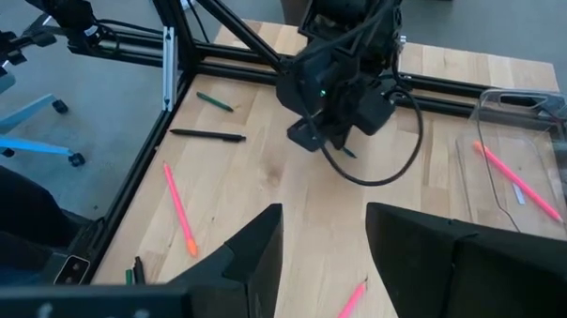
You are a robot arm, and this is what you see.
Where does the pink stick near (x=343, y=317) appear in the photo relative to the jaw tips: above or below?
below
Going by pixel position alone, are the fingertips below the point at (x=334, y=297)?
no
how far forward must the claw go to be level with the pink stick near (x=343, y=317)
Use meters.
approx. 0.223 meters
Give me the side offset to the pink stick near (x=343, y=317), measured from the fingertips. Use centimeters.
4.8 centimeters right
